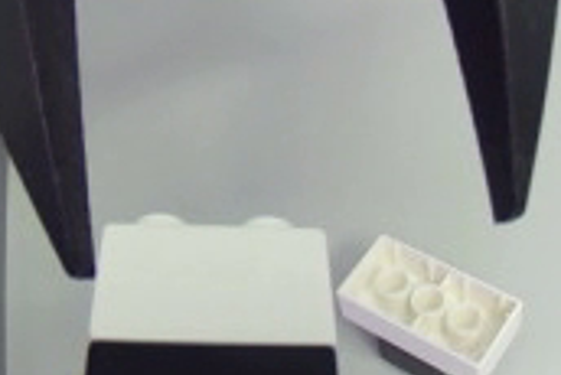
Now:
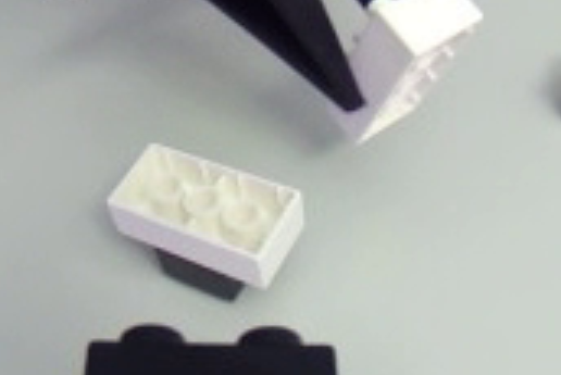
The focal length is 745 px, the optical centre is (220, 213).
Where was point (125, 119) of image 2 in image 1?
[345, 187]
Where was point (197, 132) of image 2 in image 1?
[416, 210]
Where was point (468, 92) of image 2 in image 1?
out of view
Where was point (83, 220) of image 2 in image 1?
hidden
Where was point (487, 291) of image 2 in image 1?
out of view
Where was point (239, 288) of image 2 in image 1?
out of view
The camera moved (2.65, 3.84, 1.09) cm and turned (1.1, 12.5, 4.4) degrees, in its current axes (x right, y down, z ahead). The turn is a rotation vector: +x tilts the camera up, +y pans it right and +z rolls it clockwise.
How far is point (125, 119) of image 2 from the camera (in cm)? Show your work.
Same point in image 1: (345, 187)
Lens distortion: small
With the camera's turn undone = (345, 187) rotated by (-1.1, -12.5, -4.4) degrees = (180, 198)
Shift in y = 198 - 119 = 79 px
Pixels from centre = 198 - 213 = -15 px
Depth = (focal length · move down - pixels from centre · move ahead) / shift = (745 · 3.84 - (-15) · 1.09) / 79 = (2860.8 - (-16.35)) / 79 = 2877.15 / 79 = 36.4 cm
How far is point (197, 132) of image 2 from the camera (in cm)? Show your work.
Same point in image 1: (416, 210)
Lens distortion: small
With the camera's turn undone = (416, 210) rotated by (-1.1, -12.5, -4.4) degrees = (249, 216)
Shift in y = 216 - 132 = 84 px
Pixels from centre = 216 - 213 = 3 px
Depth = (focal length · move down - pixels from centre · move ahead) / shift = (745 · 3.84 - 3 · 1.09) / 84 = (2860.8 - 3.27) / 84 = 2857.53 / 84 = 34.0 cm
